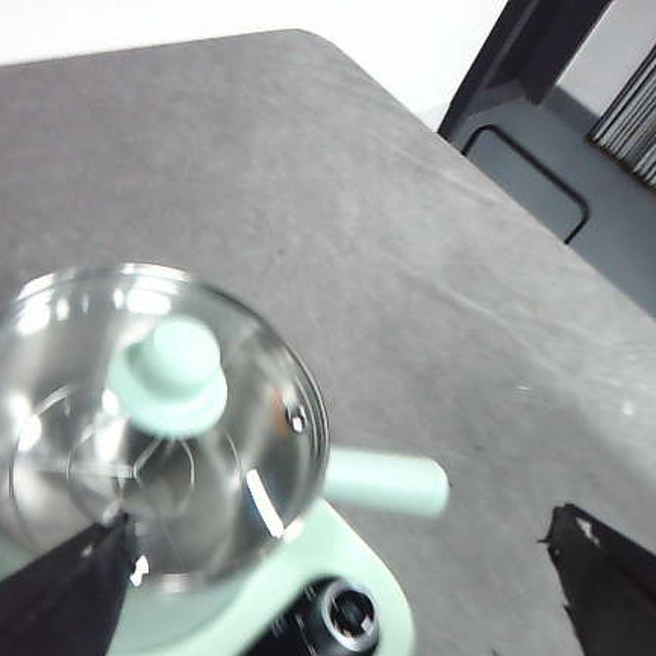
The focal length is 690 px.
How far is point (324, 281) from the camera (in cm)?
62.4
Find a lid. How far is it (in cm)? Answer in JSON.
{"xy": [123, 390], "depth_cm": 27.7}
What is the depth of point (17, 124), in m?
0.577
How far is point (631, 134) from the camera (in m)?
3.216
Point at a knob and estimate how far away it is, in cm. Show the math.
Position in the image: (341, 621)
Edges: (306, 637), (375, 604)
Apparent size = √((375 - 306)² + (637 - 604)²) = 76 px
Physical size ≈ 3.9 cm
Depth = focal length · physical size / apparent size = 690 · 3.9 / 76 = 35.4 cm
